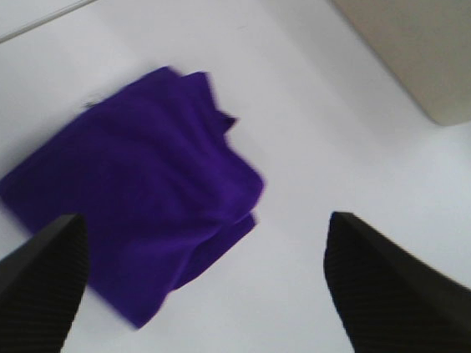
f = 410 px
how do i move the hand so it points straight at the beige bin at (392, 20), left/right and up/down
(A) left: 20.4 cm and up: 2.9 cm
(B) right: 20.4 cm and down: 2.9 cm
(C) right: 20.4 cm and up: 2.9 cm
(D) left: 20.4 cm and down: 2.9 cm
C
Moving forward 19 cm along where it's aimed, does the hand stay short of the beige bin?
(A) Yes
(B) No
A
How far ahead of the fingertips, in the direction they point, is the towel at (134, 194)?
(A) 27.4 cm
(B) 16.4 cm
B
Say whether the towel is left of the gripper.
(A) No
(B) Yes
B
